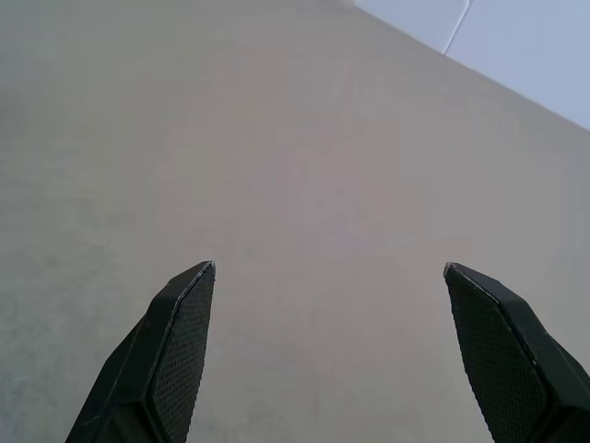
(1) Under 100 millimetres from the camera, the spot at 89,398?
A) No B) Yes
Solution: B)
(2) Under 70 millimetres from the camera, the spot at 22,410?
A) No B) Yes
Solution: A)
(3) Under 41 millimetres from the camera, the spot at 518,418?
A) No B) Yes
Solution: A)
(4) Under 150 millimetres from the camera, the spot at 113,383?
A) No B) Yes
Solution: B)
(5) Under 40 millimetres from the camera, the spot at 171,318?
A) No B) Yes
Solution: A)
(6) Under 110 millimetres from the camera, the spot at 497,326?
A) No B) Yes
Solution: B)
